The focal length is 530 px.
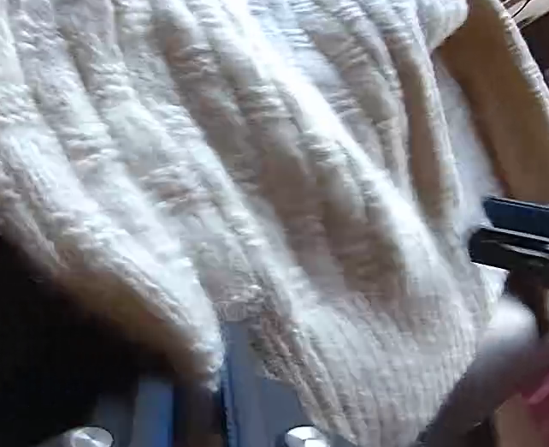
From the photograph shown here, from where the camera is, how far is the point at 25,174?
101mm

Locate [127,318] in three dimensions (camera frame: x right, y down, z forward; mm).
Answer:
(-29, 19, 103)

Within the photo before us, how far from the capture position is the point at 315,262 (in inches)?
6.29

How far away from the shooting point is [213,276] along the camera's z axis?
128 millimetres

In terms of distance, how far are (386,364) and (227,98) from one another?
9.8cm

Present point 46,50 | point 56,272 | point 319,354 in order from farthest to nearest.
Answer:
point 319,354
point 46,50
point 56,272

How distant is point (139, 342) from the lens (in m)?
0.105

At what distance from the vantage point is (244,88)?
150 mm

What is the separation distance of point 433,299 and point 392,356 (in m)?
0.032

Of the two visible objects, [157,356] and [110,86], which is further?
[110,86]

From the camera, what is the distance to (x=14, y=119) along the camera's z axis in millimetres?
106

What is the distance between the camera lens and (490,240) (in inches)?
9.43

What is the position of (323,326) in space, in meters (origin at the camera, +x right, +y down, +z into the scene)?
(0.015, 0.030, 0.152)

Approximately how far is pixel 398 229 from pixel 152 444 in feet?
0.387

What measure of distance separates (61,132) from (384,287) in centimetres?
11.3

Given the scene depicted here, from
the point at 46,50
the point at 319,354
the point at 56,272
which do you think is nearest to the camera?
the point at 56,272

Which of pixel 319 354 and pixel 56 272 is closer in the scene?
pixel 56 272

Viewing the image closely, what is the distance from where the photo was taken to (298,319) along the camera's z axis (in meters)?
0.144

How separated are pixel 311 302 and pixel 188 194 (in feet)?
0.163

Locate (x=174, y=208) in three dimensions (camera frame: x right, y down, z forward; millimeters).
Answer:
(-24, -4, 126)

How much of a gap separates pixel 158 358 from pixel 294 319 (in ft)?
0.156

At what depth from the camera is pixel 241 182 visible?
14.7 cm

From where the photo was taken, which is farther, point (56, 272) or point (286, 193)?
point (286, 193)
